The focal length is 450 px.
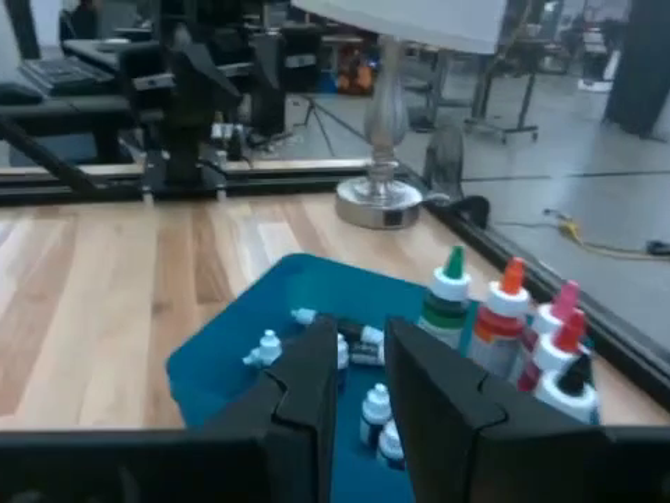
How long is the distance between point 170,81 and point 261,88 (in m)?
0.08

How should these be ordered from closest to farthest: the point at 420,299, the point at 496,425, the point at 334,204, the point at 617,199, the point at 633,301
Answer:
1. the point at 496,425
2. the point at 420,299
3. the point at 334,204
4. the point at 633,301
5. the point at 617,199

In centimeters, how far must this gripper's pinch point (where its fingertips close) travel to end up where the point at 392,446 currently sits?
20.1

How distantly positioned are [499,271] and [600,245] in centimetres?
266.6

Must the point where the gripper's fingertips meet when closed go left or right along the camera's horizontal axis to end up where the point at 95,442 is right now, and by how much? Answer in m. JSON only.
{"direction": "left", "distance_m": 0.025}

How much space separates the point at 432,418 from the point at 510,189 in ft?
12.36

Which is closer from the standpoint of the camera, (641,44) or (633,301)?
(633,301)

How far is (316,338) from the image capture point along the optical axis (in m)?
0.09

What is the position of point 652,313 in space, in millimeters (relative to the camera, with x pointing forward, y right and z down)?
(2192, 1502, 294)

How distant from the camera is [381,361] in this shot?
378 mm

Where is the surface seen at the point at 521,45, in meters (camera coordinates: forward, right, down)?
(4.642, 1.875, -2.076)

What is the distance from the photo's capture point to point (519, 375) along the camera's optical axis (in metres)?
0.33

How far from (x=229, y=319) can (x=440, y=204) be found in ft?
1.47

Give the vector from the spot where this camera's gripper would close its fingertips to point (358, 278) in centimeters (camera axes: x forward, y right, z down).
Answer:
(30.2, 1.4, 0.5)

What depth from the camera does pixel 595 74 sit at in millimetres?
4568

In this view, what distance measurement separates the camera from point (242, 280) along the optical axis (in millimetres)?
500

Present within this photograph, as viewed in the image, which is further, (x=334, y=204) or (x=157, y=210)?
(x=334, y=204)

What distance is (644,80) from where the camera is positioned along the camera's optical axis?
436.0 cm

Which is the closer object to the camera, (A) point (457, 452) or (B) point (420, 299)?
(A) point (457, 452)

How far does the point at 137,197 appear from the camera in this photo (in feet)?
2.19

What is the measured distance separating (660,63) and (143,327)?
5.30m

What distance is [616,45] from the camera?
441.8 centimetres

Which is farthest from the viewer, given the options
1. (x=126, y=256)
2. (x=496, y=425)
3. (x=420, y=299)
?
(x=126, y=256)

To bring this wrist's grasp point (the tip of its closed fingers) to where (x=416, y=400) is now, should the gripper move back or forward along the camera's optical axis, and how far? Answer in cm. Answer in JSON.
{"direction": "back", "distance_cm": 2.8}

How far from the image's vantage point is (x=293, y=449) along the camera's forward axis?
0.156ft

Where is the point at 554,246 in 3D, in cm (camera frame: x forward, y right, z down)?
(277.2, 131.8, -2.9)

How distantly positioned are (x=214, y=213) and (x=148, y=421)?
37.8 cm
